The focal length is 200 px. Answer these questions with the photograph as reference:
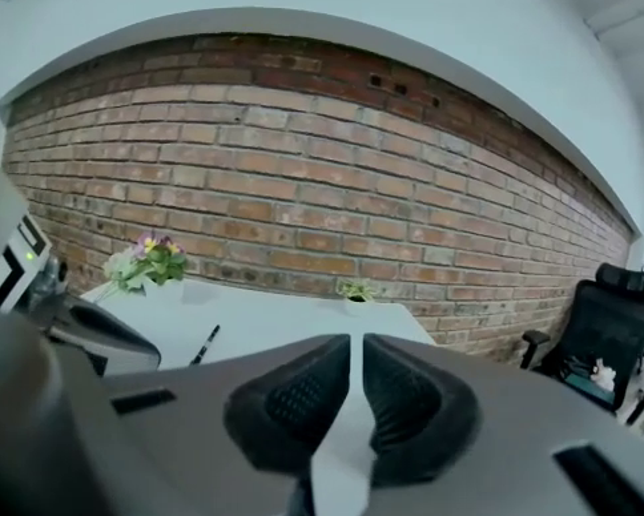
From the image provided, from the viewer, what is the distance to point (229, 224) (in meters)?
0.508

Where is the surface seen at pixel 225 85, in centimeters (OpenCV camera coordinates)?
(-28.0, -44.6, 41.2)

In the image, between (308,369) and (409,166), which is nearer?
(308,369)

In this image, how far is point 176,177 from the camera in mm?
472

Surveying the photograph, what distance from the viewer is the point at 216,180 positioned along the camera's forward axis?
47.9cm

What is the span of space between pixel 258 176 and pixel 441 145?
0.518 meters

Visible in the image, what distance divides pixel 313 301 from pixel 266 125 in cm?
47.3

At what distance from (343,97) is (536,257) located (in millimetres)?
973

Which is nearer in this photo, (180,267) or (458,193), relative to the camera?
(180,267)

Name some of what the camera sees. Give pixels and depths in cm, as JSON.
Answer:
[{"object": "brick wall", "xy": [322, 189], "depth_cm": 49.1}]

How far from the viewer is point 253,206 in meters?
0.498

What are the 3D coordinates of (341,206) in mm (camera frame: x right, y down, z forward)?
(48, -132, 503)

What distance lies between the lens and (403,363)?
2.89 inches

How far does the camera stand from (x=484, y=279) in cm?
57.4

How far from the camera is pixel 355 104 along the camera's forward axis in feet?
1.423

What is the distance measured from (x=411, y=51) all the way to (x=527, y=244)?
31.70 inches

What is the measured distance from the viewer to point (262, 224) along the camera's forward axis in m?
0.510

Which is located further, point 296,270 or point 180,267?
point 296,270
